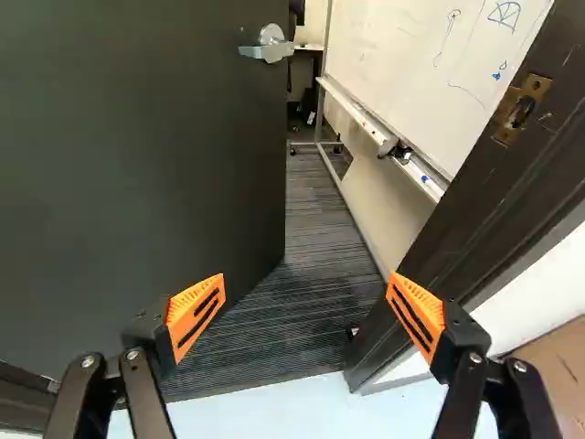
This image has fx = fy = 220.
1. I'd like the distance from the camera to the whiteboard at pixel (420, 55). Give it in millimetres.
about 769 millimetres
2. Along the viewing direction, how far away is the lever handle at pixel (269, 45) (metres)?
about 0.517 metres
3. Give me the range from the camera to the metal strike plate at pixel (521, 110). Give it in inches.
about 9.7 inches
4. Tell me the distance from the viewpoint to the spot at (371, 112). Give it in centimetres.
about 111.3 centimetres
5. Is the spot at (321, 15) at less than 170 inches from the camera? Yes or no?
yes
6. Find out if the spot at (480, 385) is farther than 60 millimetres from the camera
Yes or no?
yes
